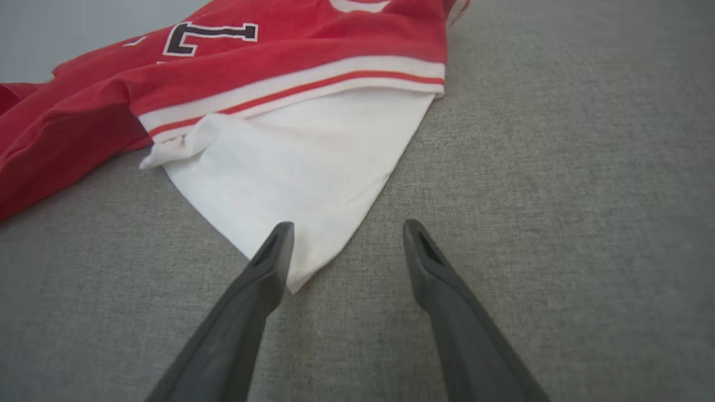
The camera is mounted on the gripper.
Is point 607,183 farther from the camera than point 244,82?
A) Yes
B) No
B)
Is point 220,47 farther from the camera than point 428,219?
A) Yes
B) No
A)
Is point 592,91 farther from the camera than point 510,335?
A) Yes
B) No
A)
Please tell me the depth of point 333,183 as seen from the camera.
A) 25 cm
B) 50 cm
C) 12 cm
C)
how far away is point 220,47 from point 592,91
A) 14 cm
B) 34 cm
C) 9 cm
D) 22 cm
D)
